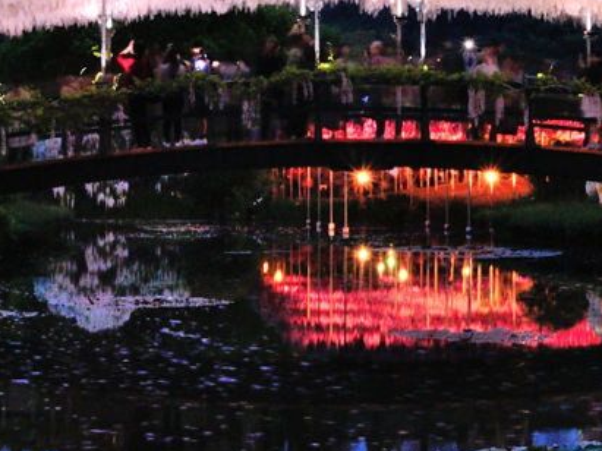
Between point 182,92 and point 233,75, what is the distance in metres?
1.95

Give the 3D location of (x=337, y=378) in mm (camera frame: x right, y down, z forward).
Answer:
(310, 1292, 13010)

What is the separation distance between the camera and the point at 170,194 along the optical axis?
48034mm

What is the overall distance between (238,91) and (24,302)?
22.8 feet

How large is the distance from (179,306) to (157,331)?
2516 mm

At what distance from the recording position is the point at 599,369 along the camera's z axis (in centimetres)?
1361

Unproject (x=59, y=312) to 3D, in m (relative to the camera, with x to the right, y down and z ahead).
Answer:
(-2.88, 1.04, 18.29)

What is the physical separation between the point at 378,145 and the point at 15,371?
42.4 feet

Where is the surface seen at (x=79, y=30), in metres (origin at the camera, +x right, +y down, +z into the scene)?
(-8.12, -7.17, 55.91)

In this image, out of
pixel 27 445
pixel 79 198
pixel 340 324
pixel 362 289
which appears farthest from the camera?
pixel 79 198

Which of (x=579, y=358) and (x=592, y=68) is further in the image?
(x=592, y=68)

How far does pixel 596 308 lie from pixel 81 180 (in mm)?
10306

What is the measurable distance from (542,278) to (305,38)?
676cm

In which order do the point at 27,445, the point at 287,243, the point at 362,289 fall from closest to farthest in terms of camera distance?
the point at 27,445
the point at 362,289
the point at 287,243

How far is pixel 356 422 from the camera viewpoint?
35.9ft

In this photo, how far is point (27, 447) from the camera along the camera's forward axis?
32.9ft

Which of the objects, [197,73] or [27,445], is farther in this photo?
[197,73]

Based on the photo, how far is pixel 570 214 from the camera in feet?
105

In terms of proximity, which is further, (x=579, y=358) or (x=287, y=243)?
(x=287, y=243)

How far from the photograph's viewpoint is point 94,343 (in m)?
15.3

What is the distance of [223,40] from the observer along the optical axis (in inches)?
2227

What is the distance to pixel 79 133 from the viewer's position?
2565cm

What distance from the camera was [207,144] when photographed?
1011 inches
